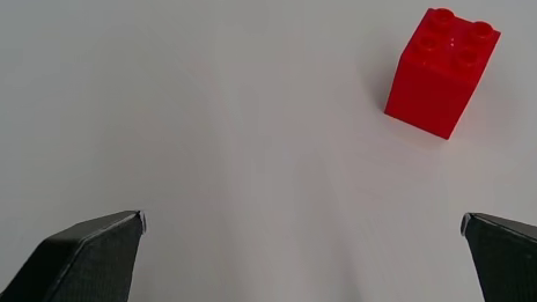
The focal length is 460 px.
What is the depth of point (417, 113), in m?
0.191
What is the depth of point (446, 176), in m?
0.190
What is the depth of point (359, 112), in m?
0.207
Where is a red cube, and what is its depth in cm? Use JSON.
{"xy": [448, 52], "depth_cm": 17.5}
